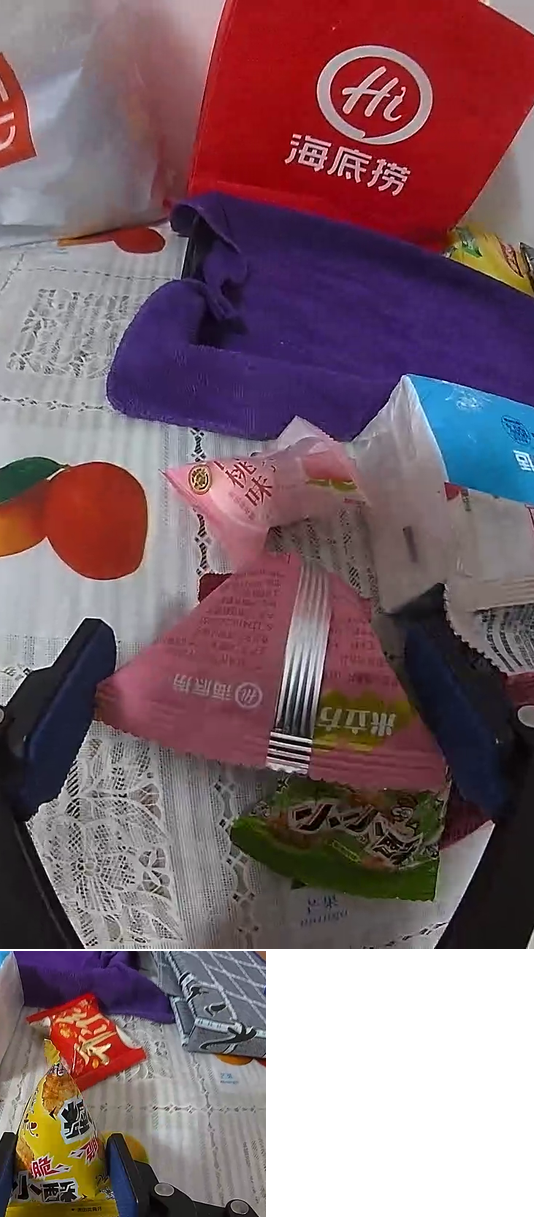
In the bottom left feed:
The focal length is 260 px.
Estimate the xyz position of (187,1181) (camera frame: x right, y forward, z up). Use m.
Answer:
(0.034, 0.140, -0.055)

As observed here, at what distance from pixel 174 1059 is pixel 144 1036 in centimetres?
2.9

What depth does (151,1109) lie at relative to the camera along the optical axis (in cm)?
16.2

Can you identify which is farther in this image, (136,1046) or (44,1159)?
(136,1046)

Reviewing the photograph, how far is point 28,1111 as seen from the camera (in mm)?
96

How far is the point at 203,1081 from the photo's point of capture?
0.184 metres

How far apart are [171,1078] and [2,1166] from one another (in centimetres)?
12.7

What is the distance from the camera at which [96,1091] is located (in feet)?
0.535

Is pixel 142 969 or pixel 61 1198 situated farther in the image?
pixel 142 969

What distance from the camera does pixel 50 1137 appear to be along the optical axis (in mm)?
92

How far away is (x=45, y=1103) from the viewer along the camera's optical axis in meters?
0.093

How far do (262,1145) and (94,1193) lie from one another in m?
0.122

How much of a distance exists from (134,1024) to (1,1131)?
0.129m

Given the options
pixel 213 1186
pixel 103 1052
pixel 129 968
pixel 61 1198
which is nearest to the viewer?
pixel 61 1198

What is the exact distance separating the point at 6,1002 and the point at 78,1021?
5.2cm

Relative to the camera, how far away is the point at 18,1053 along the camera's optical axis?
0.169 m

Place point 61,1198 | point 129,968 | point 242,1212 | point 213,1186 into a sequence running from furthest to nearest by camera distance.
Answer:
point 129,968 → point 213,1186 → point 61,1198 → point 242,1212

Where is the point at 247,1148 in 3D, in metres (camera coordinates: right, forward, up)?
(0.078, 0.158, -0.042)

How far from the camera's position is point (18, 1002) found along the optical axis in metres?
0.180

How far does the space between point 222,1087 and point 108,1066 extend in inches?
3.34

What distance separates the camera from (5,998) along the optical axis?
153 millimetres

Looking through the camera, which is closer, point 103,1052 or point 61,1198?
point 61,1198

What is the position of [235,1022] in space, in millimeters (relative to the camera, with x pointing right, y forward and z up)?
(77, 176, 43)
